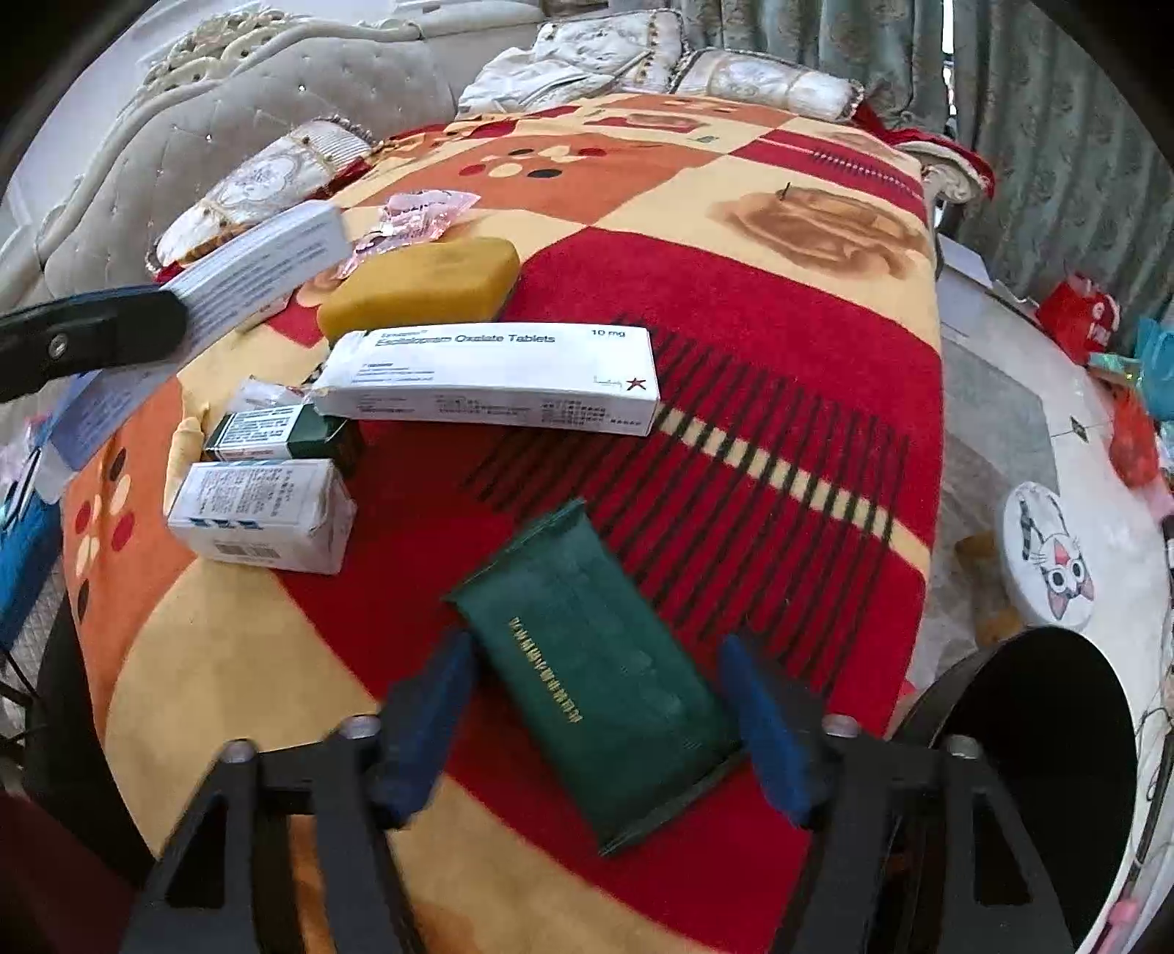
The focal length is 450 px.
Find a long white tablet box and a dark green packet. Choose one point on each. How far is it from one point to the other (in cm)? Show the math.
Long white tablet box: pixel (527, 372), depth ≈ 14.1 cm
Dark green packet: pixel (613, 700), depth ≈ 10.8 cm
Gap in the image plane ≈ 9.7 cm
Depth gap = 14.1 - 10.8 = 3.3 cm
Straight-line distance = √(gap in the image plane² + depth gap²) = √(9.7² + 3.3²) = 10.2 cm
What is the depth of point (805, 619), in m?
0.12
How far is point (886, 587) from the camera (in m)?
0.12
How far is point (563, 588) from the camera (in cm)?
12.3
